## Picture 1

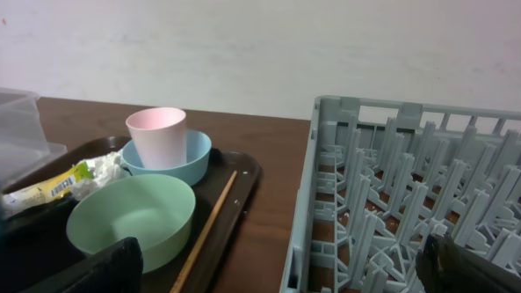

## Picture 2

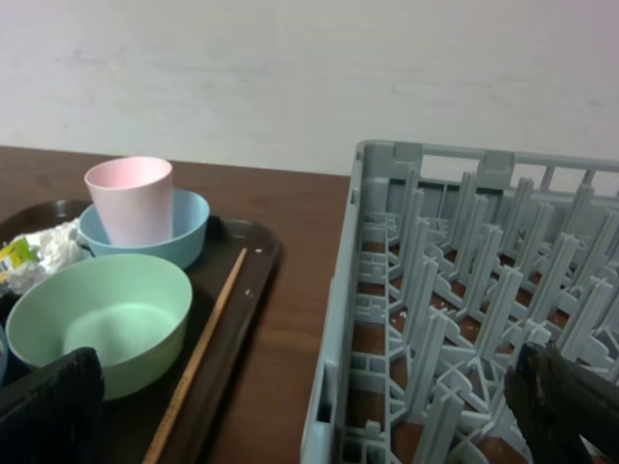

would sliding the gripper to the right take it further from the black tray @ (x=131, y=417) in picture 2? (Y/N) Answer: Y
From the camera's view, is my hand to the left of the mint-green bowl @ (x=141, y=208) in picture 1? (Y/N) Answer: N
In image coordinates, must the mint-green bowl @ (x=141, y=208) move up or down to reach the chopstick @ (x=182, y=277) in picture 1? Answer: down
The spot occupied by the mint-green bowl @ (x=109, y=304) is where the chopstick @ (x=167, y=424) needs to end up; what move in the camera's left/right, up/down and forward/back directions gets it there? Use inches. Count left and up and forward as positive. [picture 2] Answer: [2.8, 2.3, 3.2]
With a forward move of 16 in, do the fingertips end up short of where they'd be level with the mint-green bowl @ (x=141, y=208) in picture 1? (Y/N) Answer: N
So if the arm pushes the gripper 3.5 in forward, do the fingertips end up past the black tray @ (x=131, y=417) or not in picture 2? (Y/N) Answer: N
